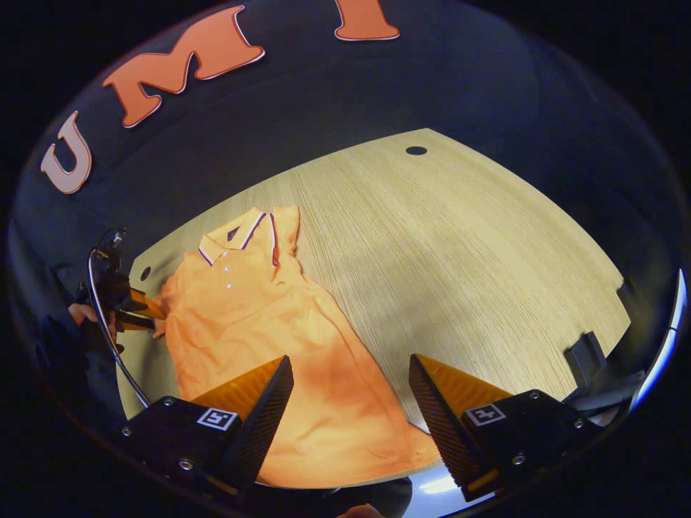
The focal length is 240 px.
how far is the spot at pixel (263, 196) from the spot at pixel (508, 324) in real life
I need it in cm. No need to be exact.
58
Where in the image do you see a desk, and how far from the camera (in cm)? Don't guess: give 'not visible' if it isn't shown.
(458, 244), 31 cm
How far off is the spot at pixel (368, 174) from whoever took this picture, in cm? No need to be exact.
48
